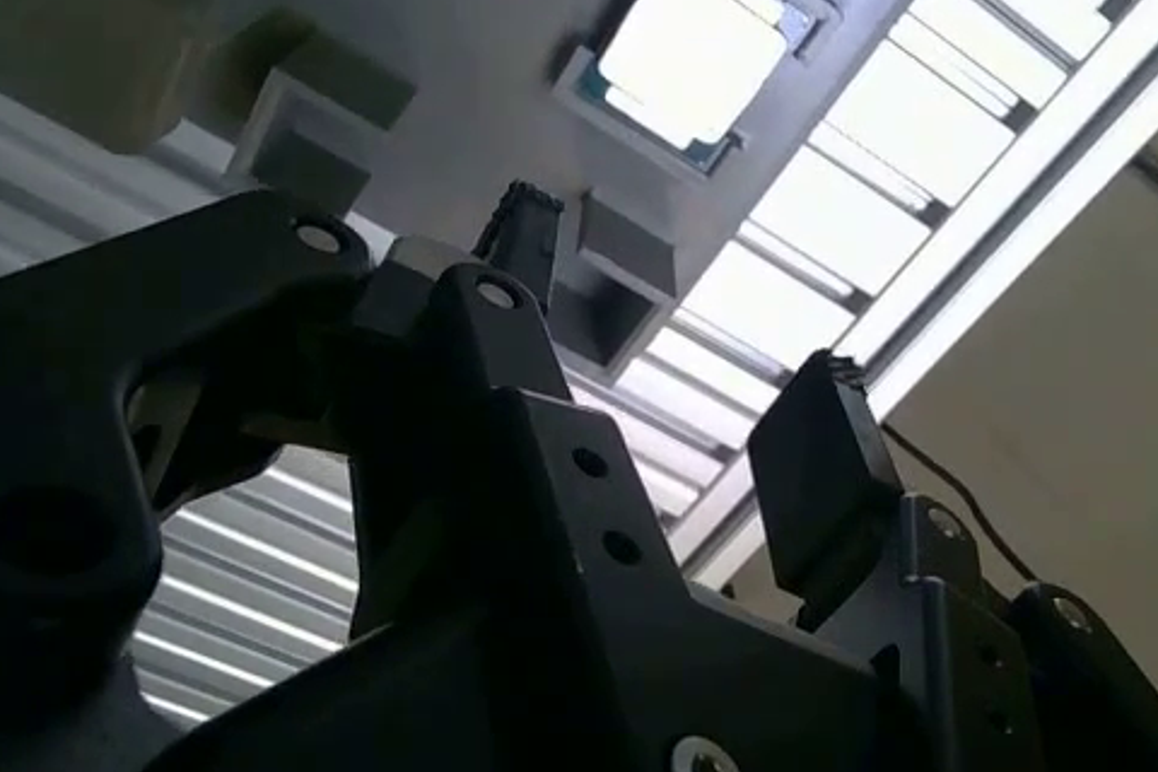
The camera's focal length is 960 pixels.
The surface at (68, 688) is 0.243 metres above the work surface.
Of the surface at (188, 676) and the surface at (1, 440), the surface at (1, 440) is higher.
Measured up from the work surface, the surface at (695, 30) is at 0.018 metres.
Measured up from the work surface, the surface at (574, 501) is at 0.224 metres.
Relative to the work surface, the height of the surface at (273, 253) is 0.194 metres.
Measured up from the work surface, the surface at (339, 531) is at 0.000 metres.
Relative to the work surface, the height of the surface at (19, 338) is 0.220 metres.
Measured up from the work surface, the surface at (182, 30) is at 0.135 metres.
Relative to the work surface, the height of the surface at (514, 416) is 0.214 metres.
